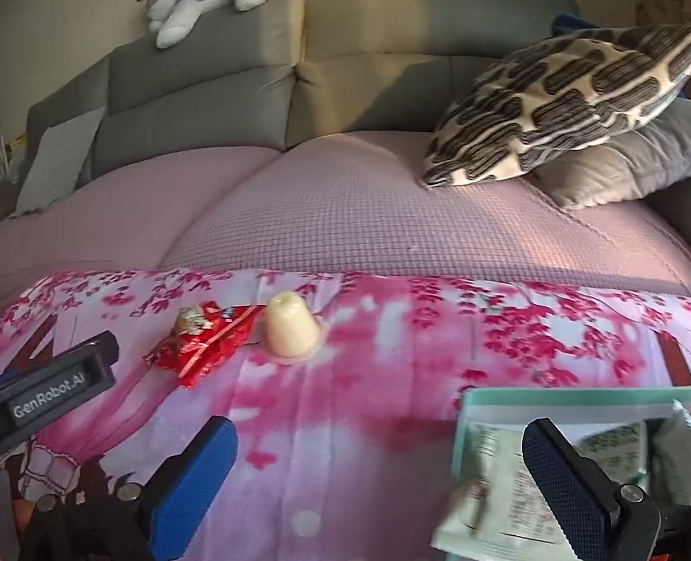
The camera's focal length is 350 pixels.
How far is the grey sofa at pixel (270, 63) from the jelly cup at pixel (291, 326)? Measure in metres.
0.885 m
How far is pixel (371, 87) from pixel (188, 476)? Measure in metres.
0.823 m
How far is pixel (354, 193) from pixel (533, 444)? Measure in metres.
0.360 m
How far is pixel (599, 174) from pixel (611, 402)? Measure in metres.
0.314 m
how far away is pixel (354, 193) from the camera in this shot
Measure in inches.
16.1 in
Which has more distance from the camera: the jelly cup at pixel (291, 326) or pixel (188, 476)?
the jelly cup at pixel (291, 326)
